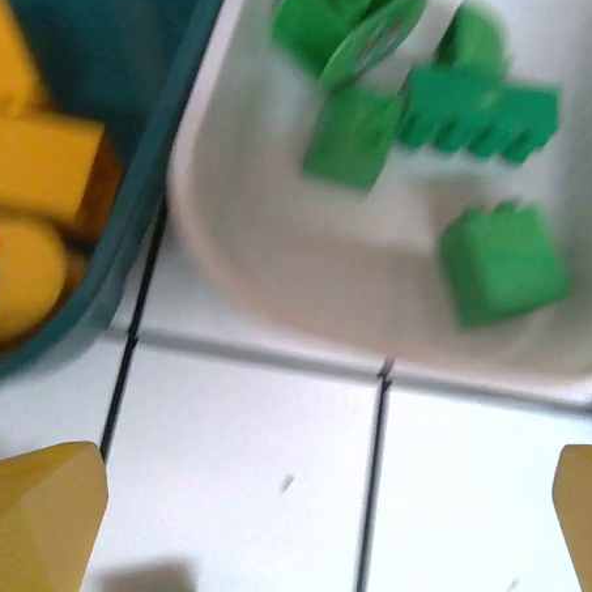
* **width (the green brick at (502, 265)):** 4.2 cm
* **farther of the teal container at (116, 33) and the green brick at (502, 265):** The teal container
